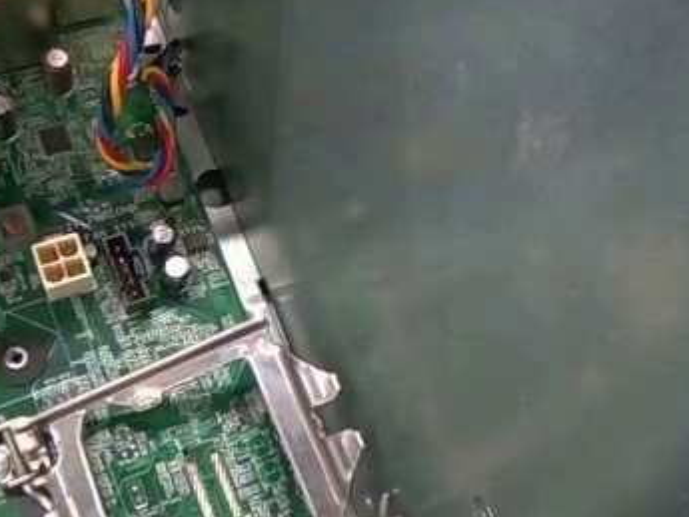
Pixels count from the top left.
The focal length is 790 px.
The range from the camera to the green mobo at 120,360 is 17 cm.
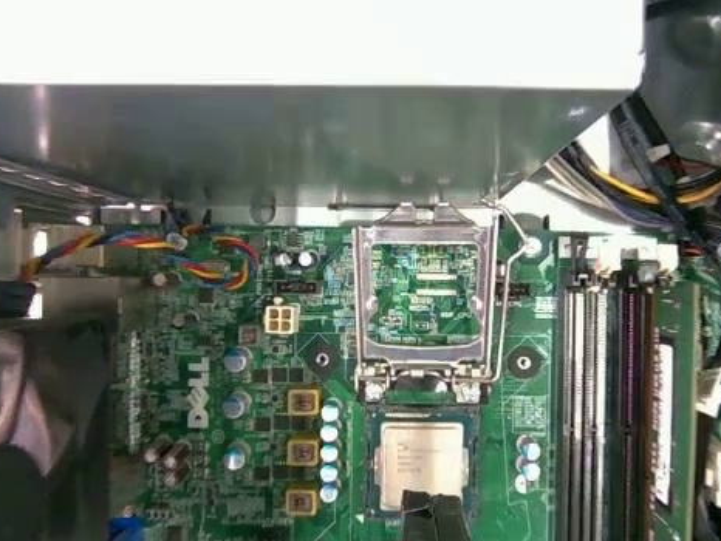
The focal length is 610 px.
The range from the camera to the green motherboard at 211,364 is 23 cm.
